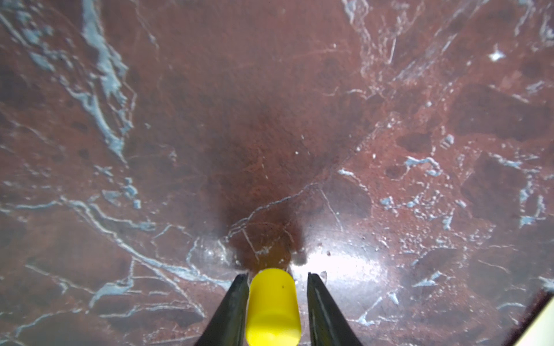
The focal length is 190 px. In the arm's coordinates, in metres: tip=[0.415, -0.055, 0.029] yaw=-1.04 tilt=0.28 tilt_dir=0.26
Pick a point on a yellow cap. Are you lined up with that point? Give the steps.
Yellow cap: pixel (273, 305)
Going straight down, the gripper lands at: (276, 282)
Error right in the image ~ -0.002 m
Error up in the image ~ -0.002 m
Image right, in the arm's axes = (cos(yaw), sin(yaw)) = (cos(-1.04), sin(-1.04)) = (0.506, -0.862)
Image up, in the arm's axes = (-sin(yaw), cos(yaw)) = (0.862, 0.506)
Move = error right * image right + error up * image up = -0.002 * (0.506, -0.862) + (-0.002) * (0.862, 0.506) = (-0.003, 0.001) m
Target = tip + move = (0.415, -0.055) + (-0.003, 0.001) = (0.412, -0.054) m
Length of the move = sqrt((-0.003)**2 + 0.001**2) = 0.003 m
Lined up (within 0.02 m)? 0.003 < 0.02, so yes
